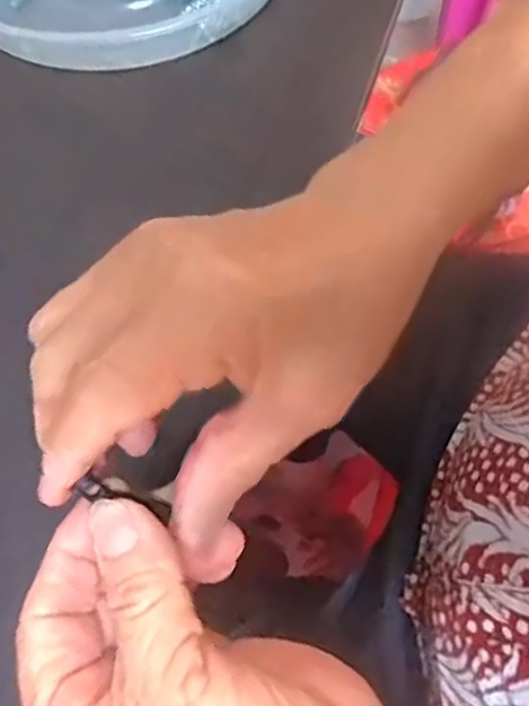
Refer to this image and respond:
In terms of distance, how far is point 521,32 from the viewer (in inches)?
10.09

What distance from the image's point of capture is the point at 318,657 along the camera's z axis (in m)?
0.22

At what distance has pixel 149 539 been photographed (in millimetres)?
200

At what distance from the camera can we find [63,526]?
8.31 inches

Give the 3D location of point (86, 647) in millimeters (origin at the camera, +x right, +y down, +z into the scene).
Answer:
(-50, 81, 201)

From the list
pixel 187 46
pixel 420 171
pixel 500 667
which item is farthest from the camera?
pixel 187 46

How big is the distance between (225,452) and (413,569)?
259mm

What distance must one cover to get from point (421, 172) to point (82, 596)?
17.1 cm

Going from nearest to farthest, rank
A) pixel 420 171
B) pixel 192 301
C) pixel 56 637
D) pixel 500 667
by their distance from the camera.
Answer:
pixel 192 301, pixel 56 637, pixel 420 171, pixel 500 667

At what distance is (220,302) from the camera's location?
173 mm

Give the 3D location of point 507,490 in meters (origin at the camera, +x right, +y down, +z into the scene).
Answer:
(0.110, 0.062, 0.333)

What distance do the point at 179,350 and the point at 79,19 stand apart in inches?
12.17

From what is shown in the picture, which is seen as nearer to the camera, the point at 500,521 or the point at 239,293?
the point at 239,293

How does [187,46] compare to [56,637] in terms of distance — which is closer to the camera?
[56,637]

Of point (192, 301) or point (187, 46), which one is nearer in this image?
point (192, 301)

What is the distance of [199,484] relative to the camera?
0.20 metres

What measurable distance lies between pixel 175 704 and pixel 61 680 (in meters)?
0.04

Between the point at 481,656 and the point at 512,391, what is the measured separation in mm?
129

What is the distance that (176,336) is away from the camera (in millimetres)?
174

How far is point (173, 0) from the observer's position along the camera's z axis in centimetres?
39.1

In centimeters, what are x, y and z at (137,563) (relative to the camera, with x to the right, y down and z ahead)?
(-3.5, 5.7, 19.6)

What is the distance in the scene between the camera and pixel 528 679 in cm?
31.1

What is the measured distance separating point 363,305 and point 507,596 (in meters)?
0.19
